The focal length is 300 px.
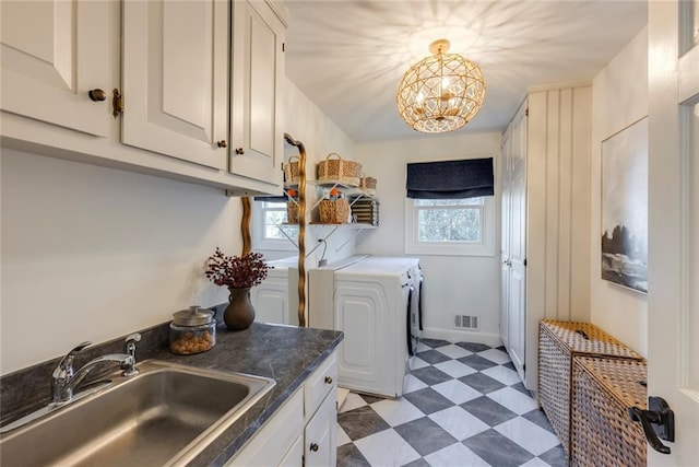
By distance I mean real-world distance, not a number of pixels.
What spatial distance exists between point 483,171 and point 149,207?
328 cm

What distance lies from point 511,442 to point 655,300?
171cm

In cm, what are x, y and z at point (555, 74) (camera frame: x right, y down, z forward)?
(148, -114, 217)

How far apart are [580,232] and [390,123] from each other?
1929 mm

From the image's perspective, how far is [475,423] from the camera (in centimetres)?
209

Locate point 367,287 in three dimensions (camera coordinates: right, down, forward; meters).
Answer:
(0.14, 0.42, 2.38)

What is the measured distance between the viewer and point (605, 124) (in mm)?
2057

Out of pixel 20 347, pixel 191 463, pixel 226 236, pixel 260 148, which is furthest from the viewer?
pixel 226 236

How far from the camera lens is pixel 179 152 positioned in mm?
869

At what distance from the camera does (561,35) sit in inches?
67.5

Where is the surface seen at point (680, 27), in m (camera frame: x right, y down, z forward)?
(0.68, -0.42, 0.62)

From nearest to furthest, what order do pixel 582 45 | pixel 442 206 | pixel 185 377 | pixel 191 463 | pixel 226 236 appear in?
pixel 191 463 → pixel 185 377 → pixel 226 236 → pixel 582 45 → pixel 442 206

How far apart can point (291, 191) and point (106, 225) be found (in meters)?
1.26

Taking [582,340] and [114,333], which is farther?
[582,340]

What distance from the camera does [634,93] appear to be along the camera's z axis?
1.74m

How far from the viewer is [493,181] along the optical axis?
3.40m

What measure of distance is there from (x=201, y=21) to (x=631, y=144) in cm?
223

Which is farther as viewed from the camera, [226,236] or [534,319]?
[534,319]

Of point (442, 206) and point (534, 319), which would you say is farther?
point (442, 206)

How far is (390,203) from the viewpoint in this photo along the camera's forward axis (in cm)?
378

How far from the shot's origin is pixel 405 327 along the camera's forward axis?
2488 millimetres

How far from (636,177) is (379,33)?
5.41ft

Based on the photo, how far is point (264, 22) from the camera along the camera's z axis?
1278 mm
